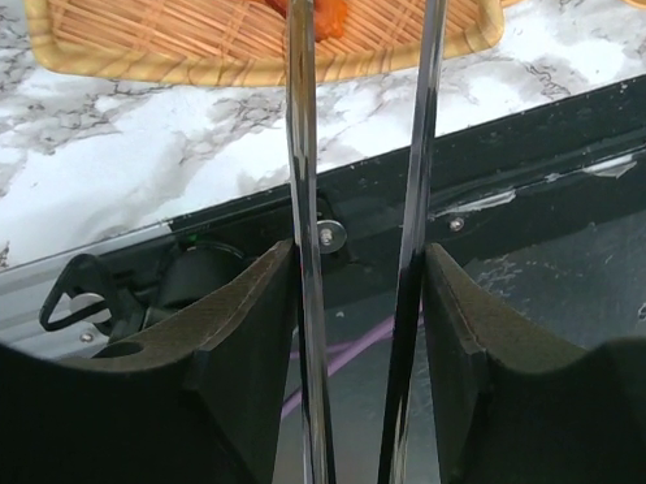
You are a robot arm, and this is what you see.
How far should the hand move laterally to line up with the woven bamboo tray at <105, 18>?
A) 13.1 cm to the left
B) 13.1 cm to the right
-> A
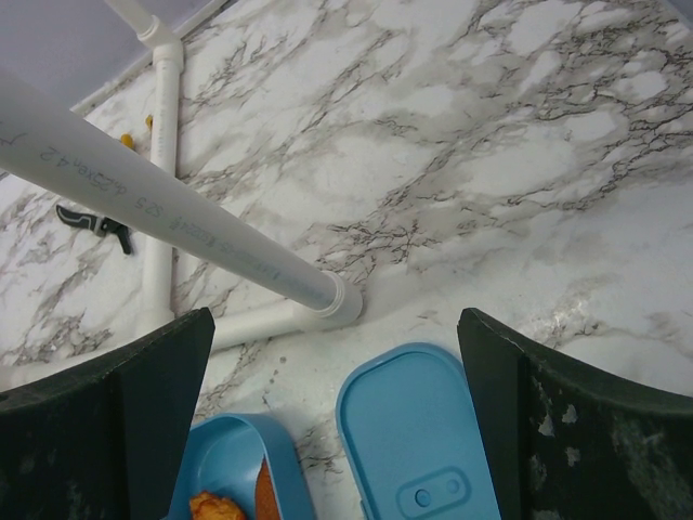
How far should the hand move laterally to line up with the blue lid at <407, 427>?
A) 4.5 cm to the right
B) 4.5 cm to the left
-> A
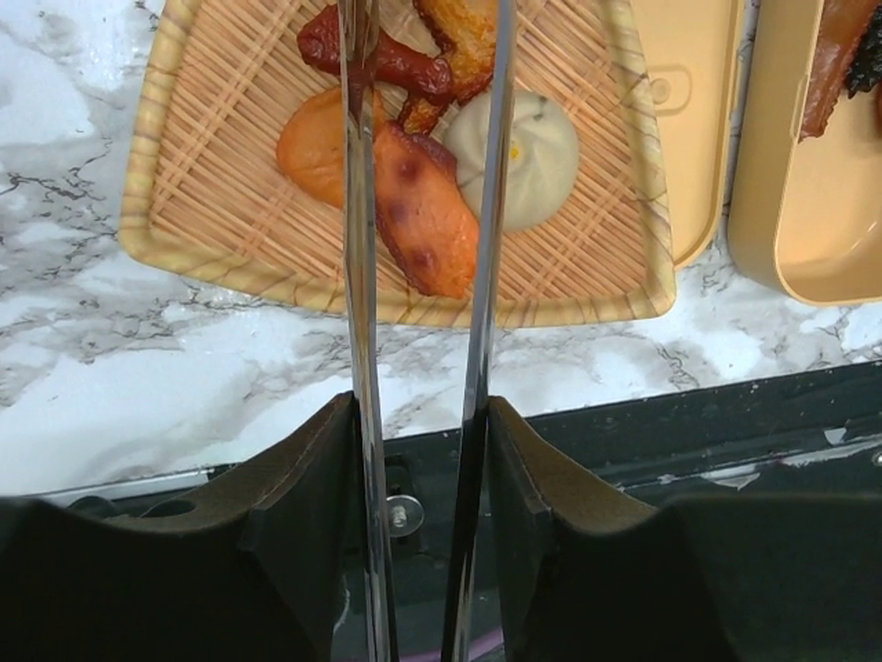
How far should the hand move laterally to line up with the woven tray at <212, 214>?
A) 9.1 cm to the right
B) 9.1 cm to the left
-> B
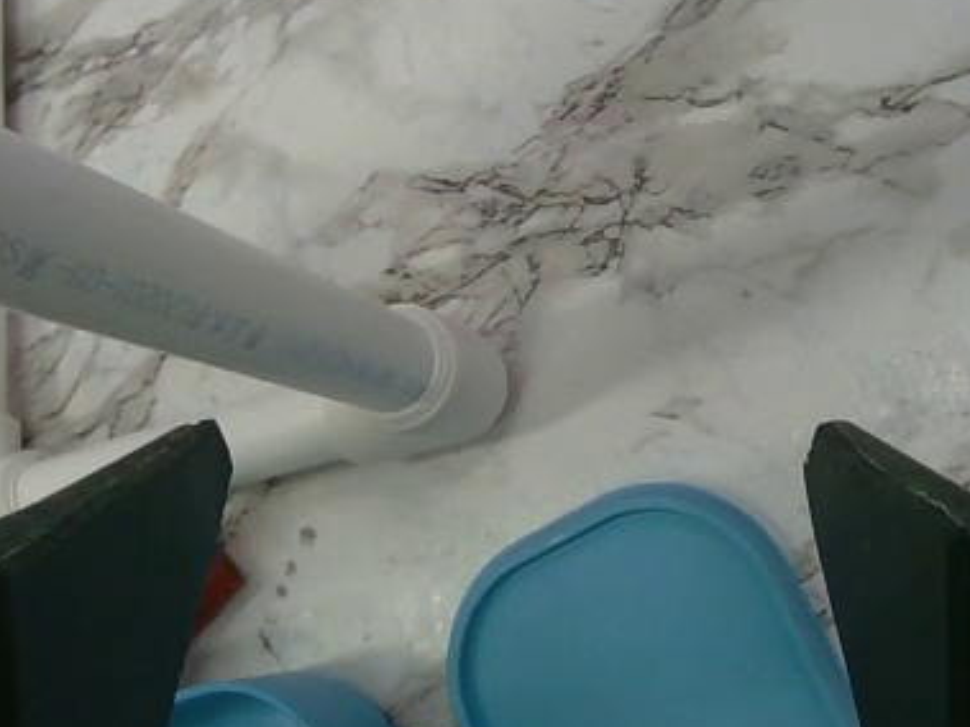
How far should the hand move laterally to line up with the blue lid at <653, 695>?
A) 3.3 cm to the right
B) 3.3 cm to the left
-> A
